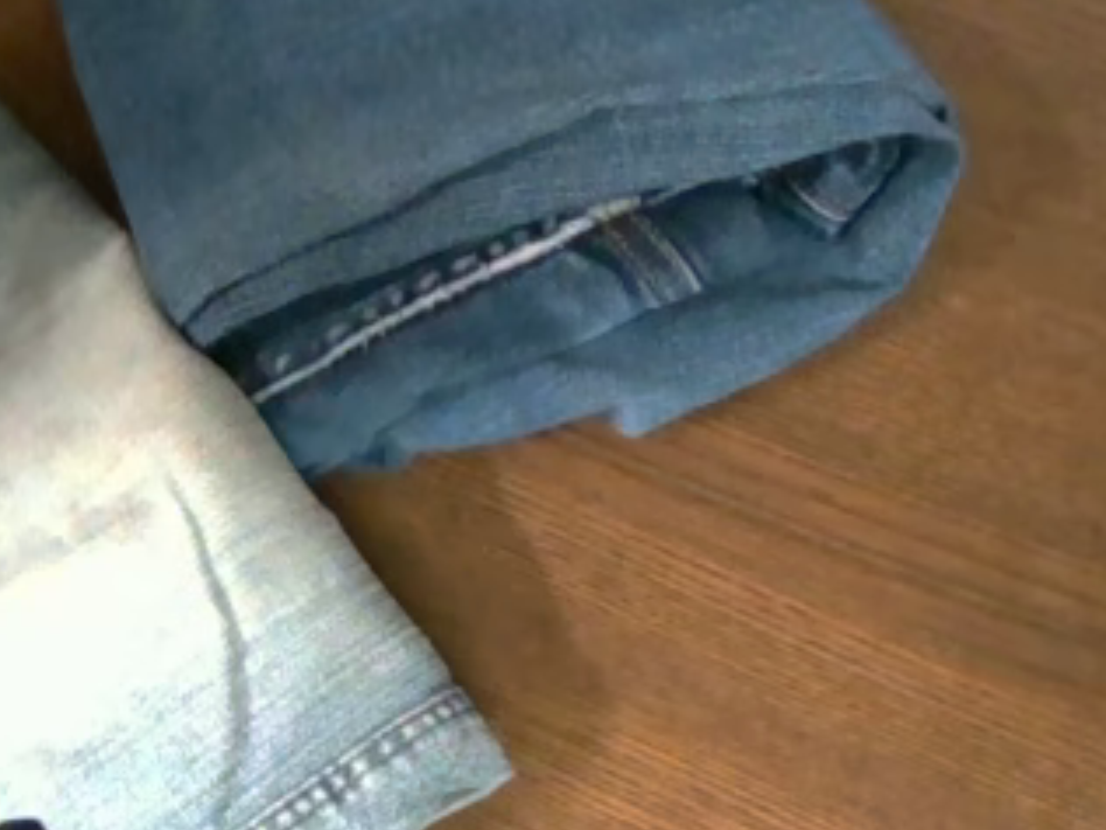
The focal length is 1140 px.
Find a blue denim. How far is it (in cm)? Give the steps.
Pixel: (526, 120)
Edges: (110, 157), (957, 157)
Size in pixels = 957 − 110 = 847 px
Real size ≈ 20.5 cm
Distance from the camera = focal length × real size / size in pixels = 1140 × 20.5 / 847 = 27.6 cm
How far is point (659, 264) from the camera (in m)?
0.27
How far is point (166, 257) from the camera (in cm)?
26.4
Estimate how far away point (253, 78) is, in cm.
27.1
